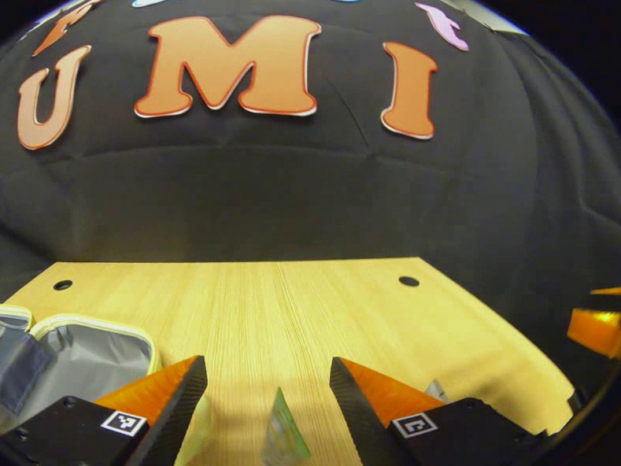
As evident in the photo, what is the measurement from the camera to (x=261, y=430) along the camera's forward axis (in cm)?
19.5

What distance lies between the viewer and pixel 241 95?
1.418ft

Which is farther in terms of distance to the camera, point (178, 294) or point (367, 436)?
point (178, 294)

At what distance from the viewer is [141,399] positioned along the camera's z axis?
0.07 m

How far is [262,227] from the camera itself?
22.83 inches

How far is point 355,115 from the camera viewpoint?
0.50 meters

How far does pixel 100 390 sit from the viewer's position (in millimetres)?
176

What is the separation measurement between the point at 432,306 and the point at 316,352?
28.5cm

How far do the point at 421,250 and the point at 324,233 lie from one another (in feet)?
1.03

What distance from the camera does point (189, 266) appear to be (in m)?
0.57

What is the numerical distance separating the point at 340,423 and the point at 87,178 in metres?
0.72

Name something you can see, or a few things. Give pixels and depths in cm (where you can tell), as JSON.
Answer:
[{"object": "green-and-white skin care tube", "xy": [283, 439], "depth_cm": 18.2}, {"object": "wooden table", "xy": [256, 313], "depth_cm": 41.9}, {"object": "pale tube", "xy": [197, 439], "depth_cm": 16.0}, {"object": "small suitcase", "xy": [43, 353]}]

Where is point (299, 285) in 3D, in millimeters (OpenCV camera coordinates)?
(-22, 127, 529)

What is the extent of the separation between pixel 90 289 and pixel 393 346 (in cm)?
64.0

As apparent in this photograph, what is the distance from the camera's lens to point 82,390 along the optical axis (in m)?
0.16

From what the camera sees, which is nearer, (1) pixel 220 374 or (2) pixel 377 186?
(1) pixel 220 374

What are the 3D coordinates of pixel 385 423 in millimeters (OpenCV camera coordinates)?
(34, 81, 68)

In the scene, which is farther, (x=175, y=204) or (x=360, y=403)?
(x=175, y=204)
